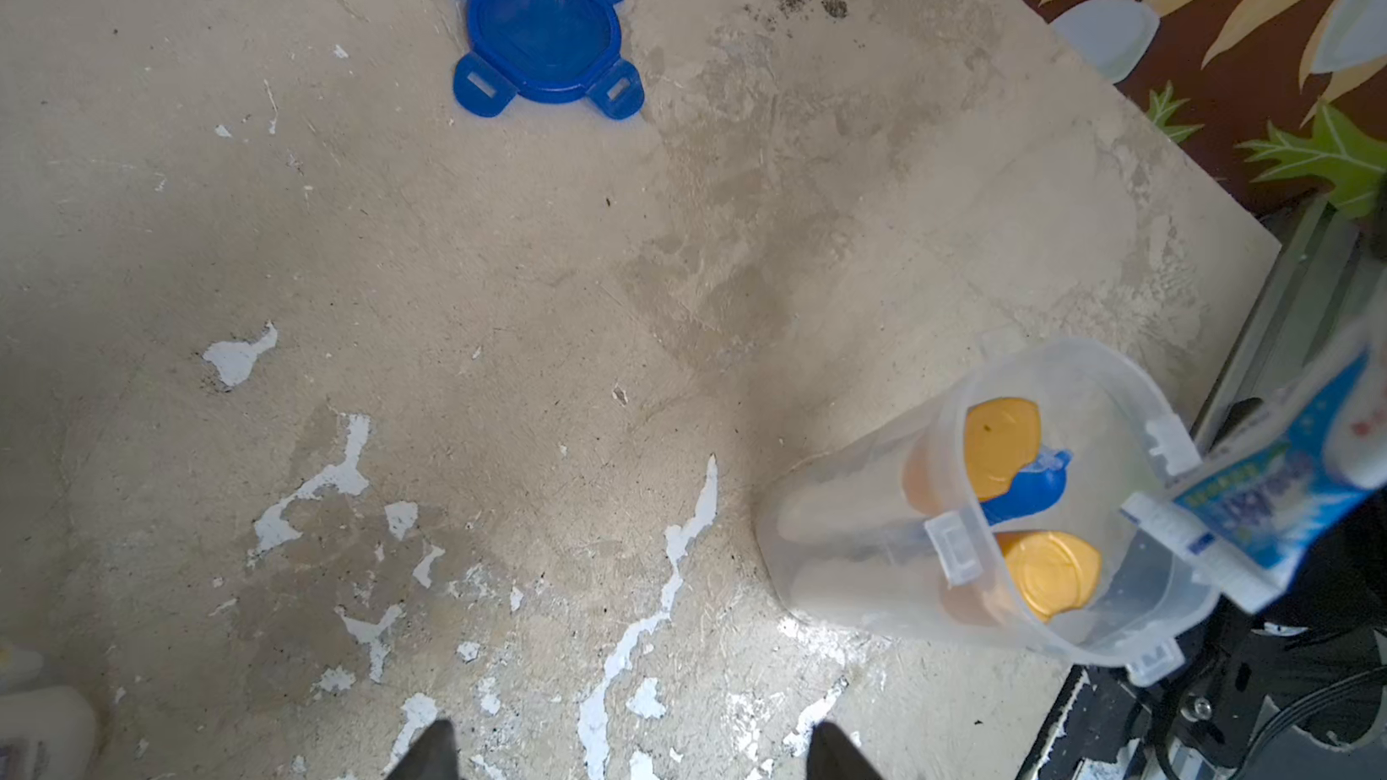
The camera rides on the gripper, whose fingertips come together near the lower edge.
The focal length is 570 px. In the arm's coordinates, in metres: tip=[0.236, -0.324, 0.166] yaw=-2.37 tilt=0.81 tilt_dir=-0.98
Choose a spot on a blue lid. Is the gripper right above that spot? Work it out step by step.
Blue lid: at (544, 25)
Going straight down, the gripper lands at: (565, 688)
Error right in the image ≈ -0.024 m
Error up in the image ≈ 0.324 m
Image right, in the arm's axes = (cos(yaw), sin(yaw)) = (cos(-2.37), sin(-2.37)) = (-0.717, -0.697)
Image up, in the arm's axes = (-sin(yaw), cos(yaw)) = (0.697, -0.717)
Move = error right · image right + error up · image up = -0.024 · (-0.717, -0.697) + 0.324 · (0.697, -0.717) = (0.243, -0.216) m
New position = tip + move = (0.236, -0.324) + (0.243, -0.216) = (0.479, -0.540) m
Distance to move = √(0.243² + (-0.216)²) = 0.325 m
Lined up (within 0.02 m)? 0.325 ≥ 0.02, so no
